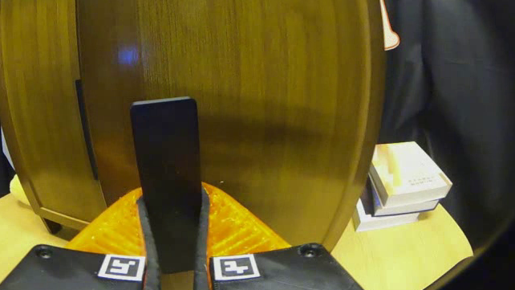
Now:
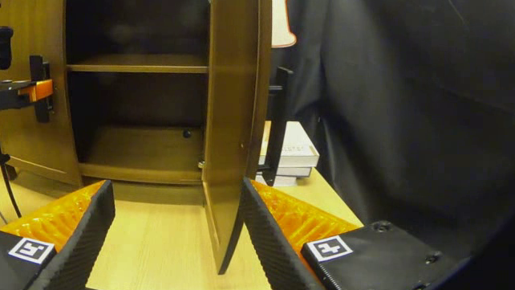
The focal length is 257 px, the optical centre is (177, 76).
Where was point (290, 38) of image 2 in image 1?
[393, 39]
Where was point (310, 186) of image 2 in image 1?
[427, 220]
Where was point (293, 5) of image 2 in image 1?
out of view
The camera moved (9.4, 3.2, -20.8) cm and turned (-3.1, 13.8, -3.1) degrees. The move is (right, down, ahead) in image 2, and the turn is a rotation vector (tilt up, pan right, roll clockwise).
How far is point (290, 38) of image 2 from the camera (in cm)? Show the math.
Same point in image 1: (393, 39)
Lens distortion: too large to triangulate
Depth by eye ≈ 102.5 cm
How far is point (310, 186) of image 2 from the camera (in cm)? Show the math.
Same point in image 1: (427, 220)
Lens distortion: too large to triangulate
Depth by eye ≈ 58.4 cm
